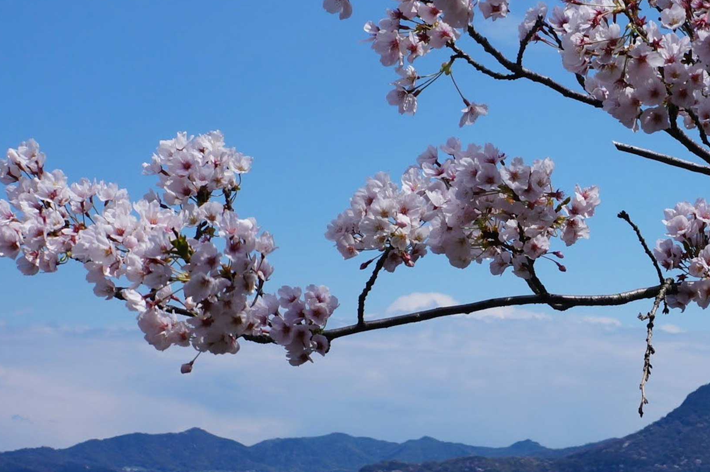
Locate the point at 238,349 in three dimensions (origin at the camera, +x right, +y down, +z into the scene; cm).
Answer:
(-43, 44, 418)

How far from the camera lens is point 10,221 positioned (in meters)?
4.59

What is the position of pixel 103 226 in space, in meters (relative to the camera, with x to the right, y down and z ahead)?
(-0.94, -0.03, 4.30)

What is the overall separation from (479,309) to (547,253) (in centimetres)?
46

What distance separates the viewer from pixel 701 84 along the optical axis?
3.74m

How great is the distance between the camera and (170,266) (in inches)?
162

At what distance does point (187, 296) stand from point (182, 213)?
1.10 ft

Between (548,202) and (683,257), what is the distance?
62cm

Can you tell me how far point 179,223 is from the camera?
13.7ft

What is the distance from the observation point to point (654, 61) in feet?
12.2

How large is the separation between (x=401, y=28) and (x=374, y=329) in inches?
46.5

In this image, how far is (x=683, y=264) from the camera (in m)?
4.00

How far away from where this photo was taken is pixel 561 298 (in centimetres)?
370

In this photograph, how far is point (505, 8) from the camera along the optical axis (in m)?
3.83

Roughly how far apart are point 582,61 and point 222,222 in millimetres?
1457

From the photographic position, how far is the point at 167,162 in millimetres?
4220

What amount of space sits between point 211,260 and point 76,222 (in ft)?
2.66

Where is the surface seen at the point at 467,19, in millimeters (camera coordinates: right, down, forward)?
(409, -778, 3862)
